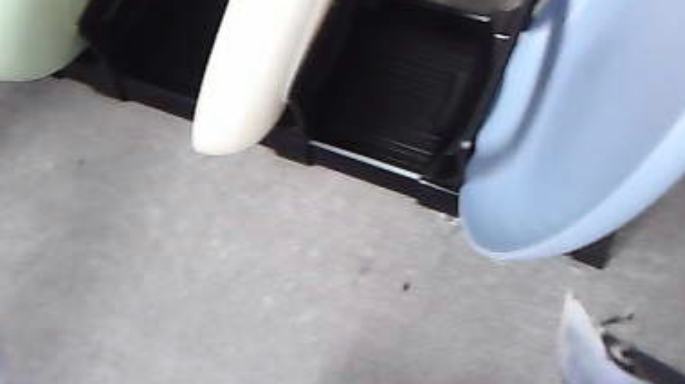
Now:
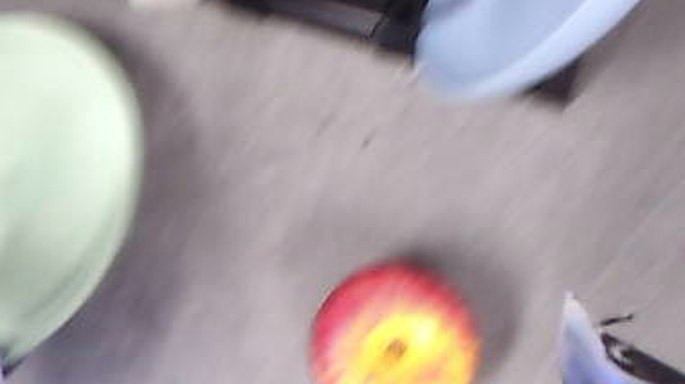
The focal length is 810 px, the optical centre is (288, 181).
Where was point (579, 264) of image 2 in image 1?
out of view
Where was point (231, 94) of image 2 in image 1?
[276, 234]
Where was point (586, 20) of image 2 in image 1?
[621, 202]
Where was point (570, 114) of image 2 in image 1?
[603, 277]
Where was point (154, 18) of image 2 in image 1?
[208, 158]
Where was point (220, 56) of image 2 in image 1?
[267, 197]
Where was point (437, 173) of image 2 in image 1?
[474, 326]
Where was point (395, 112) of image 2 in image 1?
[435, 262]
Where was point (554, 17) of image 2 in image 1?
[590, 194]
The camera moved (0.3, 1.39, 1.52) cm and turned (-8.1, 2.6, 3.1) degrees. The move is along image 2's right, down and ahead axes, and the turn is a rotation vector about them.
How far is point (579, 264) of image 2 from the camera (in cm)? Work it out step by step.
Same point in image 1: out of view, so can't triangulate
Depth ≈ 38.0 cm
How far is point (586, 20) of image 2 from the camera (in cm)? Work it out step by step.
Same point in image 1: (621, 202)
Lens distortion: small
With the camera's turn undone = (621, 202) rotated by (8.1, -2.6, -3.1) degrees = (579, 71)
Shift in y = 71 − 20 = 51 px
Pixels from centre = 71 − 181 = -110 px
Depth = (focal length × move down − pixels from centre × move ahead) ÷ shift = (810 × 1.39 − (-110) × 1.52) ÷ 51 = (1125.9 − (-167.2)) ÷ 51 = 1293.1 ÷ 51 = 25.4 cm
